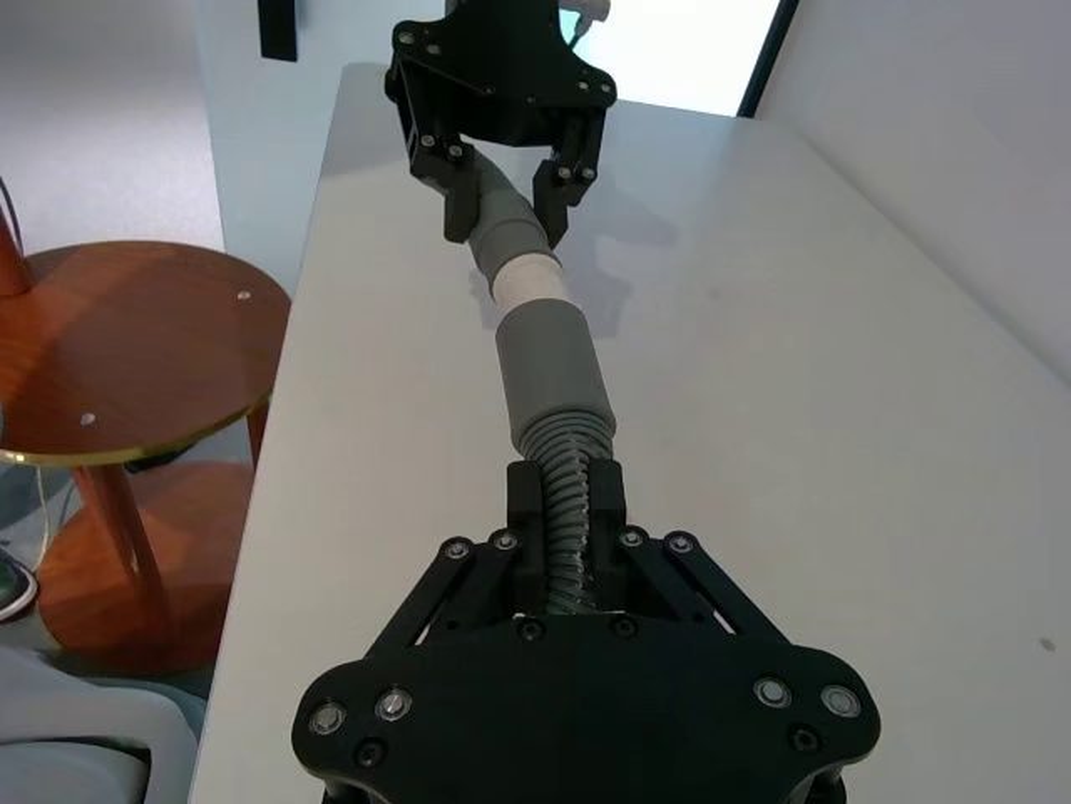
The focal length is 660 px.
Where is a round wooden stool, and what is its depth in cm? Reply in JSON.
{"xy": [139, 347], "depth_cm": 82.4}
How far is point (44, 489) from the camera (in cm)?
126.8
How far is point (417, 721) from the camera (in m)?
0.103
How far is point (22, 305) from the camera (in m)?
0.847
